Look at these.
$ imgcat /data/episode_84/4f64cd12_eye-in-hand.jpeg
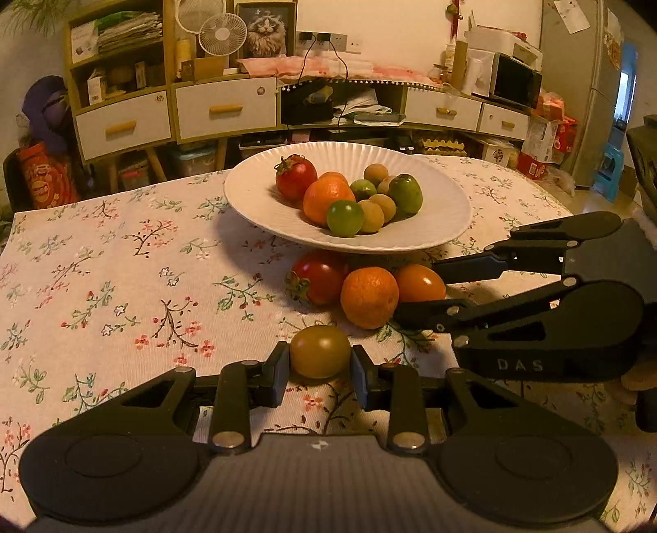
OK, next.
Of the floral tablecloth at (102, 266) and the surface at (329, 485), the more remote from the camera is the floral tablecloth at (102, 266).
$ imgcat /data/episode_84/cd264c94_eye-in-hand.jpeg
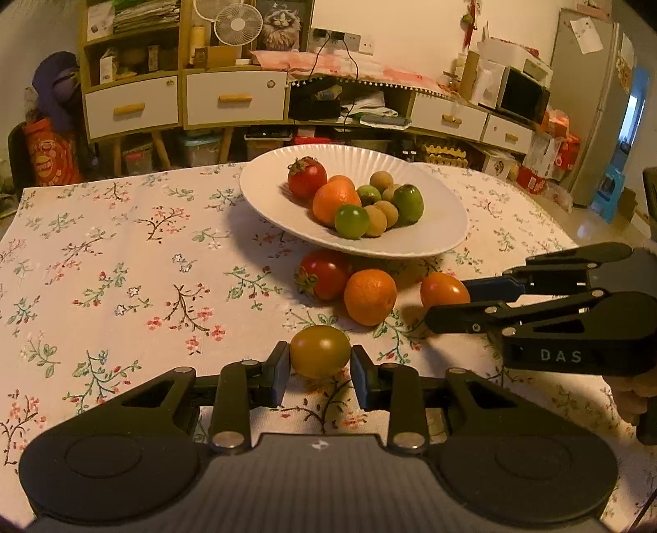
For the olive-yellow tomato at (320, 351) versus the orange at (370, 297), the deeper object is the orange.
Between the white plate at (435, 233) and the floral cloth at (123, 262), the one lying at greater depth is the white plate.
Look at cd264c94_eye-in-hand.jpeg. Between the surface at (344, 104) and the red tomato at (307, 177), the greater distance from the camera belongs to the surface at (344, 104).
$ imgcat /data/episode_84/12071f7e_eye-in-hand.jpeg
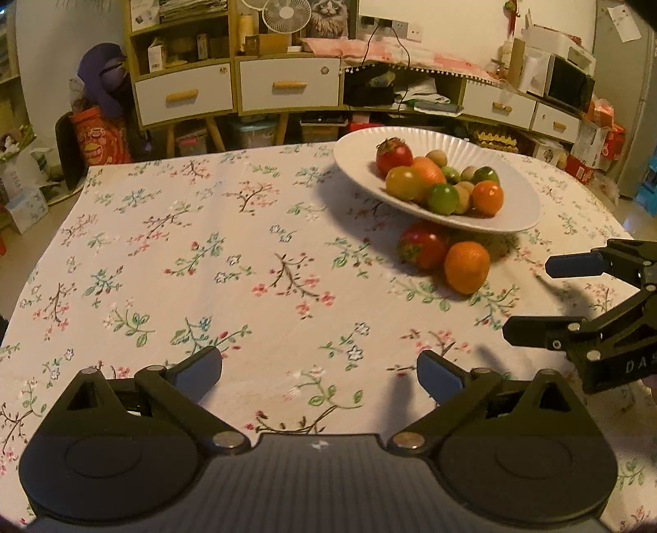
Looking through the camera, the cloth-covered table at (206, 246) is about 9.0 inches away.
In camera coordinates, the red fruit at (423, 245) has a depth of 7.9 inches.
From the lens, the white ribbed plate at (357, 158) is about 11.1 inches away.
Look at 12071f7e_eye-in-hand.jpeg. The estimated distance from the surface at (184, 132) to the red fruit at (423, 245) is 45.3 inches.
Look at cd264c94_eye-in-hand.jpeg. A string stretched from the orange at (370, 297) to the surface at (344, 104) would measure 45.4 inches.
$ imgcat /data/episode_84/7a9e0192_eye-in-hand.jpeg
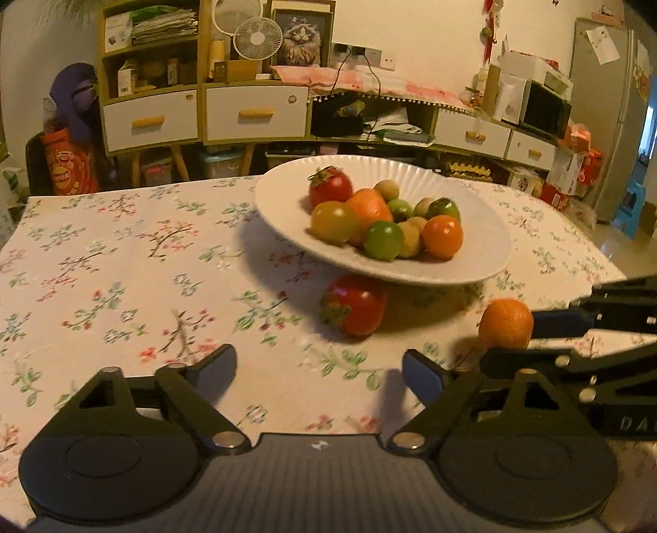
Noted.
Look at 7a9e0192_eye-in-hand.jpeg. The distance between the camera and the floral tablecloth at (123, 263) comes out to 8.0 inches.
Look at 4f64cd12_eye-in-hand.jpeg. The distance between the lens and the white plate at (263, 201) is 9.6 inches.
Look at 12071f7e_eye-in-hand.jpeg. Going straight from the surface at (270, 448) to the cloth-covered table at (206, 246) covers 7.9 inches.
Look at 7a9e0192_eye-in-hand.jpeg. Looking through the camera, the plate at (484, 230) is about 9.0 inches away.
